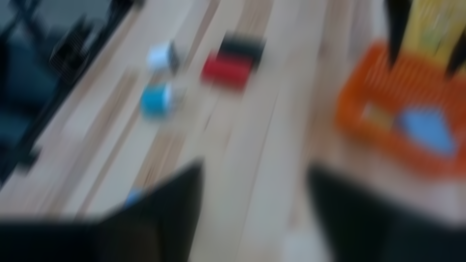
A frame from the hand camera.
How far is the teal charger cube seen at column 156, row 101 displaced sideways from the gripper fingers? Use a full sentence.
The lateral shift required before the jaws line up with the teal charger cube seen at column 156, row 101 is 103 millimetres to the left.
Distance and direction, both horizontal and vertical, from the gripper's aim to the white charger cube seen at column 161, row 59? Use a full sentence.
Lining up the fingers on the white charger cube seen at column 161, row 59 means moving them 108 millimetres to the left and 37 millimetres up.
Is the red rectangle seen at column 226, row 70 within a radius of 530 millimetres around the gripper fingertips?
yes
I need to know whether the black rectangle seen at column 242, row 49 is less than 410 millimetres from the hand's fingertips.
yes
